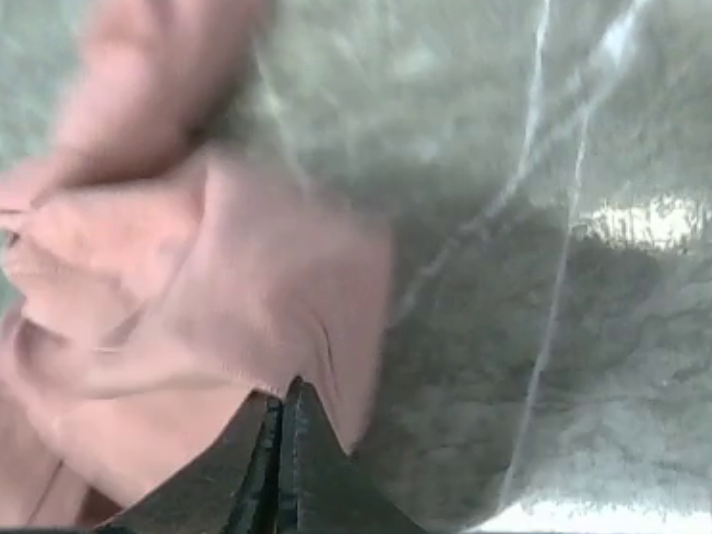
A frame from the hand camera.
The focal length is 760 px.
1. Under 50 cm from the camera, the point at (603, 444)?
yes
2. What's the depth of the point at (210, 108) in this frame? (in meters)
0.361 m or so.
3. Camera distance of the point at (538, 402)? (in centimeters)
It's 27.2 cm away.
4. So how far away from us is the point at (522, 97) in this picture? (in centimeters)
27.3 cm from the camera.
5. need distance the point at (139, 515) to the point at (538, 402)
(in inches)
Close to 8.3 in.
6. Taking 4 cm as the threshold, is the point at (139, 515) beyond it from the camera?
yes
